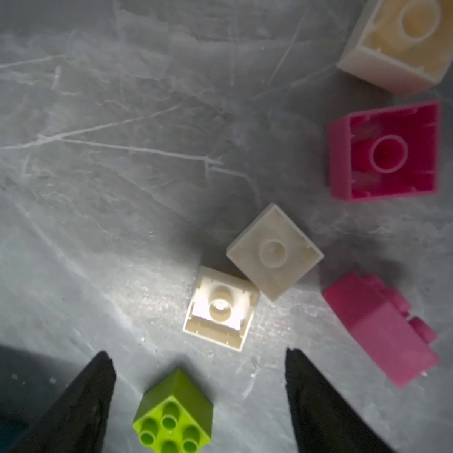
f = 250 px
### To move the pink lego located at (372, 308) farther from the middle of the picture, which way would it have to go, left or right?
right

### In which direction, leftward or rightward from the camera, would a sideways sweep of the cream white studded plastic brick located at (274, 253) bring it into contact with the pink lego located at (372, 308)?
rightward

